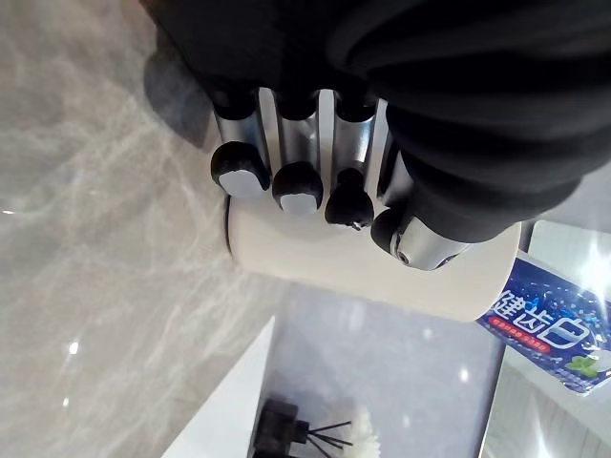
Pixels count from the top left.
If I'm looking through this camera, how far away is point (112, 311) in meters? Leave out the unit.
=> 0.083
Depth of point (363, 165) from the viewer in meters? Leave out the unit.
=> 0.117
What margin of depth does point (222, 103) have over point (554, 116) in meters? Leave out the unit.
=> 0.045
